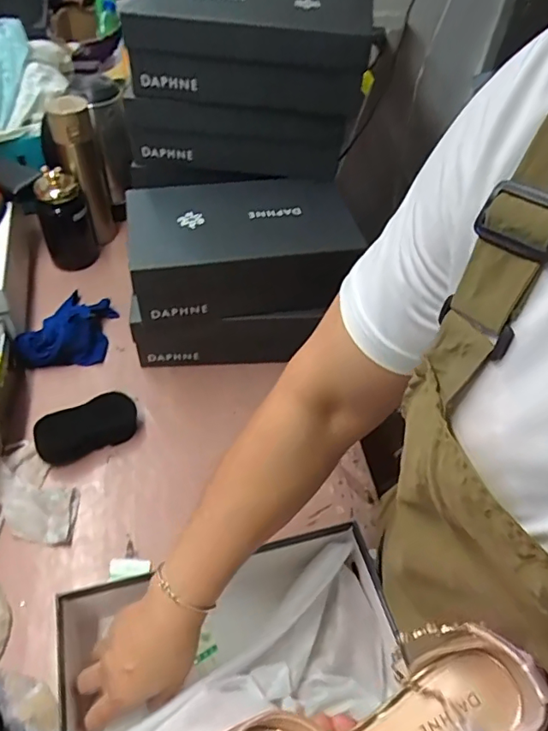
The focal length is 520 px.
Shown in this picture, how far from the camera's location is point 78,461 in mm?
653

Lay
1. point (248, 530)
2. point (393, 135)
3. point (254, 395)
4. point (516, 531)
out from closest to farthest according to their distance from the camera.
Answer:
point (516, 531) → point (248, 530) → point (254, 395) → point (393, 135)

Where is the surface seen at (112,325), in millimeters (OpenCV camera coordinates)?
(-253, -62, 812)

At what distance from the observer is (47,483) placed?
63.5 centimetres

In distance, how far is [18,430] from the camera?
689 mm

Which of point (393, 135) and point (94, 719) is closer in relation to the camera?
point (94, 719)

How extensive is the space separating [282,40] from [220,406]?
467 millimetres

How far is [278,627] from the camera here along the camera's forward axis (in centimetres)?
46.0

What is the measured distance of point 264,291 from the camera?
2.230 ft

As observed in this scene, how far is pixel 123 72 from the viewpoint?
1038 mm

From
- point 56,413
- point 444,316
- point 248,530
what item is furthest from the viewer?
point 56,413

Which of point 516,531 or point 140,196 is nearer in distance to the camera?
point 516,531

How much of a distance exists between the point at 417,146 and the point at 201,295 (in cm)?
60.4

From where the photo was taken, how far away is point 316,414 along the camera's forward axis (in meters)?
0.388

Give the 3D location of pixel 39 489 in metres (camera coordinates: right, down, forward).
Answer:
(-0.281, 0.148, 0.613)

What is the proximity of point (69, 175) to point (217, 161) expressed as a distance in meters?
0.253

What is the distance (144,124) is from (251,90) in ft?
0.506

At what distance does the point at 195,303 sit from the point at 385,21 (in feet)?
1.981

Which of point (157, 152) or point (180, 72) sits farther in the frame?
point (157, 152)

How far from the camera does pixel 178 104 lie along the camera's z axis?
27.26 inches

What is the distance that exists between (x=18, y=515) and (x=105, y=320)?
0.330m

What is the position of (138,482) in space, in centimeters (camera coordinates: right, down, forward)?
(-16.6, 14.3, 63.0)

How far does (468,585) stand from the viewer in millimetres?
325
